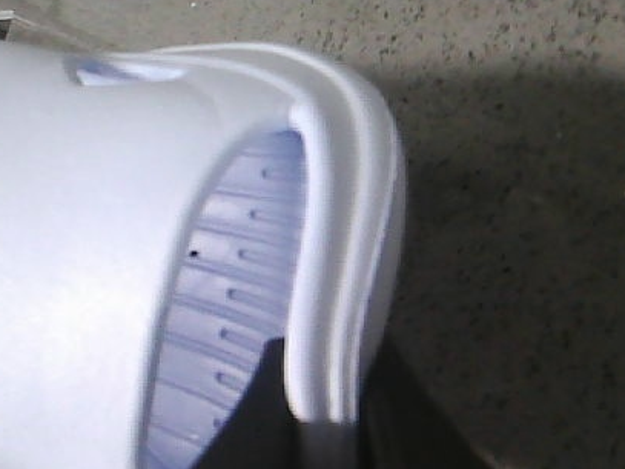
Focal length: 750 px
Which sits closer to the camera, the slipper at (33, 280) or the surface at (573, 399), in this frame?
1. the slipper at (33, 280) 2. the surface at (573, 399)
1

What's the camera's distance to the surface at (490, 382)?
1. 14.4 cm 2. 20.8 cm
2

Say how far the slipper at (33, 280) is from the surface at (572, 25).
1. 16.7 cm 2. 33.5 cm
1

How far away from the viewer does the surface at (123, 188) sit?
1. 25.7 cm 2. 12.7 cm
2

For this image, determine the depth of the surface at (102, 183).
1. 12.9 cm 2. 7.4 cm 3. 22.2 cm 4. 38.4 cm
1

